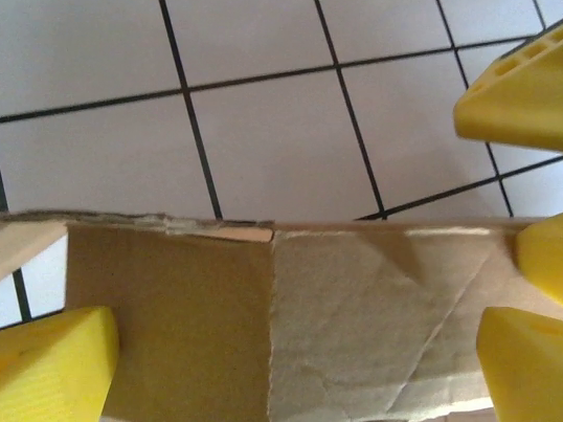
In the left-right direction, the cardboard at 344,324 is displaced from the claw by 1.0 cm right.
